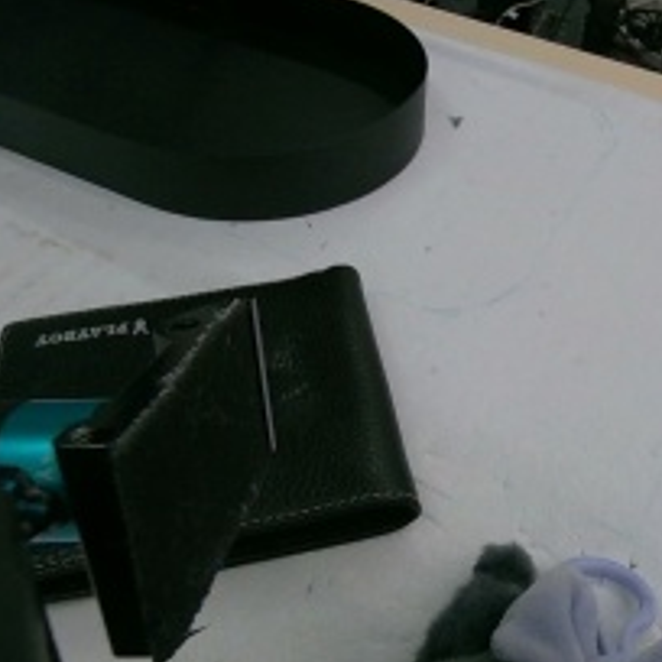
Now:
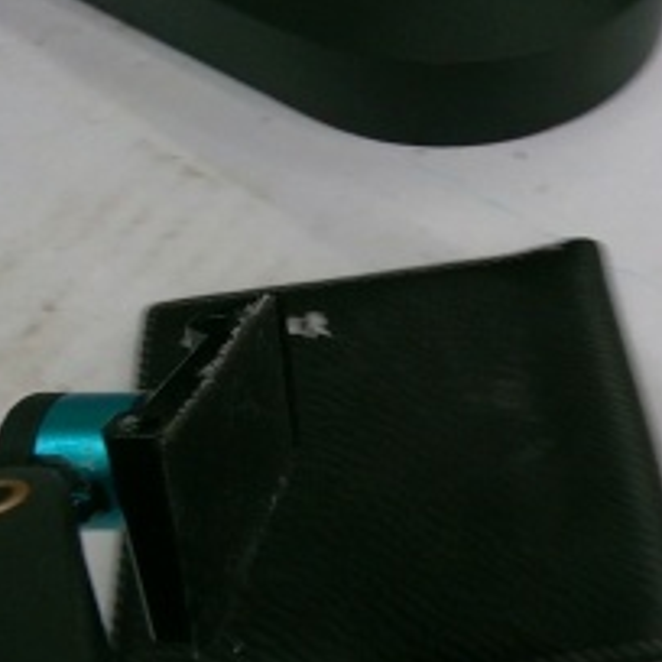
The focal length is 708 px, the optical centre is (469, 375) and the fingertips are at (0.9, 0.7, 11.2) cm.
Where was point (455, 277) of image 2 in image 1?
[247, 294]
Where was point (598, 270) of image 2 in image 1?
[354, 285]
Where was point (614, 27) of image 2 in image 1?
[379, 127]
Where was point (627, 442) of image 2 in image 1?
[364, 382]
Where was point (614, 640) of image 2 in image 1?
[349, 494]
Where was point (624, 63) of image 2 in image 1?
[389, 161]
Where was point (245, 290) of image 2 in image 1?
[86, 310]
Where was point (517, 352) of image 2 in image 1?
[288, 332]
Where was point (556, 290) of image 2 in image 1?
[320, 296]
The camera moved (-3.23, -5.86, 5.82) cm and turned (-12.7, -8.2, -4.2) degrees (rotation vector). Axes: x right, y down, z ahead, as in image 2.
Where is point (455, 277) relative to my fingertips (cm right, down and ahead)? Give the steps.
Same point in image 1: (247, 294)
Lens distortion: small
Corrected for the turn = (247, 294) rotated by (12.7, 8.2, 4.2) degrees = (358, 121)
Shift in y = 121 - 277 = -156 px
Pixels from centre = 121 - 375 = -254 px
Depth = (focal length * move down - pixels from centre * move ahead) / shift = (708 * (-5.86) - (-254) * 5.82) / (-156) = (-4148.88 - (-1478.28)) / (-156) = -2670.6 / (-156) = 17.1 cm
Right of the camera = (x - centre x) * depth / focal length = (455 - 469) * 17.1 / 708 = -0.3 cm
Down from the camera = (y - centre y) * depth / focal length = (277 - 375) * 17.1 / 708 = -2.4 cm
Offset = (right, down, depth) - fingertips = (-0.3, -2.4, 17.1) - (0.9, 0.7, 11.2) = (-1.2, -3.1, 5.9) cm
Is that point where the fingertips would close? no
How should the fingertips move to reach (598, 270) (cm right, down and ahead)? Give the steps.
Same point in image 1: (354, 285)
Lens distortion: small
Corrected for the turn = (354, 285) rotated by (12.7, 8.2, 4.2) degrees = (466, 115)
Shift in y = 115 - 270 = -155 px
Pixels from centre = 115 - 375 = -260 px
Depth = (focal length * move down - pixels from centre * move ahead) / shift = (708 * (-5.86) - (-260) * 5.82) / (-155) = (-4148.88 - (-1513.2)) / (-155) = -2635.68 / (-155) = 17.0 cm
Right of the camera = (x - centre x) * depth / focal length = (598 - 469) * 17.0 / 708 = 3.1 cm
Down from the camera = (y - centre y) * depth / focal length = (270 - 375) * 17.0 / 708 = -2.5 cm
Offset = (right, down, depth) - fingertips = (3.1, -2.5, 17.0) - (0.9, 0.7, 11.2) = (2.2, -3.2, 5.8) cm
Is that point where the fingertips would close? no
